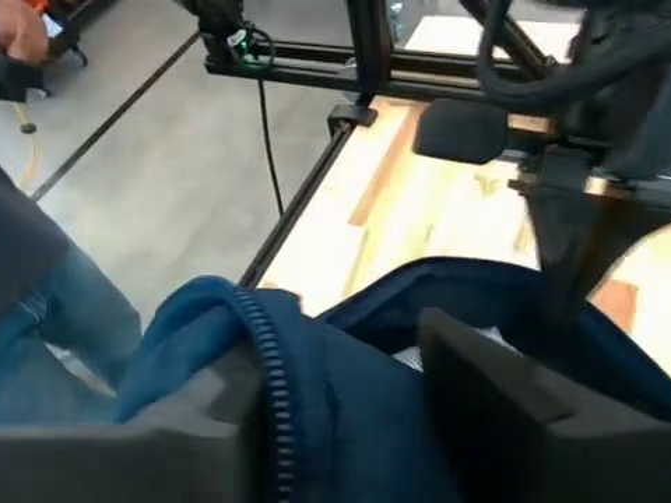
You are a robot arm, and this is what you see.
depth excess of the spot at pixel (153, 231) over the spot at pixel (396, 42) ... 1178 mm
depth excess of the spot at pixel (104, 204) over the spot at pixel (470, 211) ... 1506 mm
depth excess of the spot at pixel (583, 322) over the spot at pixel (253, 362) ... 177 mm
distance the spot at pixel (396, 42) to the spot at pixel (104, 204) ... 1731 mm
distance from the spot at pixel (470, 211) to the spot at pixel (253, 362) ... 416 mm
